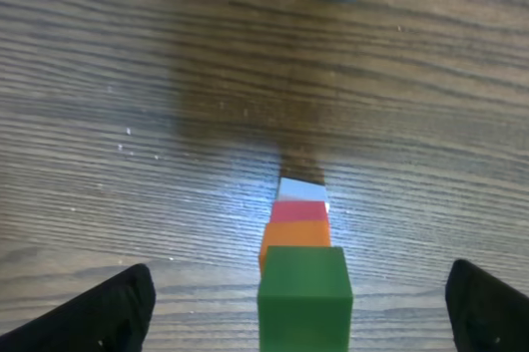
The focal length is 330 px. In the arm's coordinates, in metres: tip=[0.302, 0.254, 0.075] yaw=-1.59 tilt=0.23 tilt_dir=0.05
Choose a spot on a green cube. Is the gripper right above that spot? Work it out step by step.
Green cube: pixel (304, 295)
Where the gripper would land: (292, 283)
Error right in the picture ≈ 0.004 m
Error up in the picture ≈ 0.003 m
Picture right, in the arm's axes = (cos(yaw), sin(yaw)) = (cos(-1.59), sin(-1.59)) = (-0.019, -1.000)
Picture up, in the arm's axes = (-sin(yaw), cos(yaw)) = (1.000, -0.019)
Move = error right × picture right + error up × picture up = 0.004 × (-0.019, -1.000) + 0.003 × (1.000, -0.019) = (0.003, -0.004) m
Goal = tip + move = (0.302, 0.254) + (0.003, -0.004) = (0.305, 0.250) m
Length of the move = √(0.003² + (-0.004)²) = 0.005 m
Lined up (within 0.02 m)? 0.005 < 0.02, so yes
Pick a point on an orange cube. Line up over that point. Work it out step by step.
Orange cube: pixel (306, 233)
Where the gripper would land: (292, 283)
Error right in the picture ≈ 0.005 m
Error up in the picture ≈ 0.004 m
Picture right, in the arm's axes = (cos(yaw), sin(yaw)) = (cos(-1.59), sin(-1.59)) = (-0.019, -1.000)
Picture up, in the arm's axes = (-sin(yaw), cos(yaw)) = (1.000, -0.019)
Move = error right × picture right + error up × picture up = 0.005 × (-0.019, -1.000) + 0.004 × (1.000, -0.019) = (0.004, -0.005) m
Goal = tip + move = (0.302, 0.254) + (0.004, -0.005) = (0.306, 0.249) m
Length of the move = √(0.004² + (-0.005)²) = 0.006 m
Already lined up (within 0.02 m)? 0.006 < 0.02, so yes
